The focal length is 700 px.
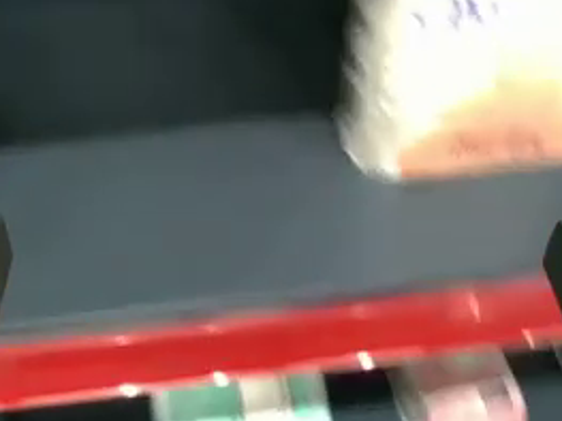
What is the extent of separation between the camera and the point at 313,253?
39.3cm

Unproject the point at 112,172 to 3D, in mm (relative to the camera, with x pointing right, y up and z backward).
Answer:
(-104, 23, -428)

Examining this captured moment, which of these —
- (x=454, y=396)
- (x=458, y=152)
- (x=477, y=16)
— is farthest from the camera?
(x=454, y=396)

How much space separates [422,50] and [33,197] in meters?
0.236

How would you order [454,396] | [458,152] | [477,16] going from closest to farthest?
[477,16] → [458,152] → [454,396]

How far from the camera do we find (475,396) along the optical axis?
74.7 cm

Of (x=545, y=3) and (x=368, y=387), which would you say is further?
(x=368, y=387)

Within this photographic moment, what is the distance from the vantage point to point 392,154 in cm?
40.7

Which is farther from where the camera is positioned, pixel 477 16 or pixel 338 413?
pixel 338 413

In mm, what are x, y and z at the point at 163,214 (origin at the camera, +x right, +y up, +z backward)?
(-69, -3, -408)

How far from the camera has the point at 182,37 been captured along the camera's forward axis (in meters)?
0.514

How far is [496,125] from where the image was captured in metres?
0.396

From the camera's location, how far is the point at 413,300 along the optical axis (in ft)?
1.254

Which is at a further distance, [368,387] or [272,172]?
[368,387]

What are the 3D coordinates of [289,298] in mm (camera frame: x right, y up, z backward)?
(4, -47, -372)

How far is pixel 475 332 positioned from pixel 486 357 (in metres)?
0.405

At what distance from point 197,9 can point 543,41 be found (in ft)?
0.890

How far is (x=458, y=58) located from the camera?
0.352 metres

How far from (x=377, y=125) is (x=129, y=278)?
0.526 ft

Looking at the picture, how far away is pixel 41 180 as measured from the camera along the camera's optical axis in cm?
42.2

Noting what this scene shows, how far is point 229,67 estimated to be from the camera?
49.3 cm

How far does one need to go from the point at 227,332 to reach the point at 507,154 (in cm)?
19.3

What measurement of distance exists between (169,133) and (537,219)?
22.7cm
